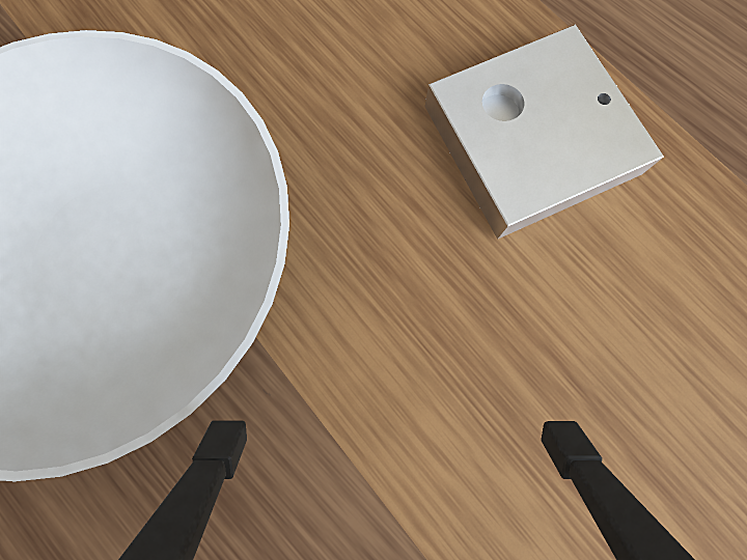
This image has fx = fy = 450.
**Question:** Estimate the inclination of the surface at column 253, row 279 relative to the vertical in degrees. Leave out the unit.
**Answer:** 44

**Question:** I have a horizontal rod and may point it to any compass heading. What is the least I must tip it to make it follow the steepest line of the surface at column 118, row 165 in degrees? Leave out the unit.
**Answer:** 4

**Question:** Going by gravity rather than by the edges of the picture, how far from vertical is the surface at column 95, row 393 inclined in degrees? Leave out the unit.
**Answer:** 53

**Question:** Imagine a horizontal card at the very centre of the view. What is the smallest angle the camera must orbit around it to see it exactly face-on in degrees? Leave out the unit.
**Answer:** 13

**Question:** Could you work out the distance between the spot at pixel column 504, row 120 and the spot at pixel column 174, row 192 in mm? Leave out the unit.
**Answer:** 151

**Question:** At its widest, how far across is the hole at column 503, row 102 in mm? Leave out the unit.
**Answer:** 18

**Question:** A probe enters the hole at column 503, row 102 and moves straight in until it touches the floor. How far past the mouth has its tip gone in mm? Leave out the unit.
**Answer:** 7

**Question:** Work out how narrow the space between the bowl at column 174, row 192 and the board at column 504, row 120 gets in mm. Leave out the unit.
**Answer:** 76

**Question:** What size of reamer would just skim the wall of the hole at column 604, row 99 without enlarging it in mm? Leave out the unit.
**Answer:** 6

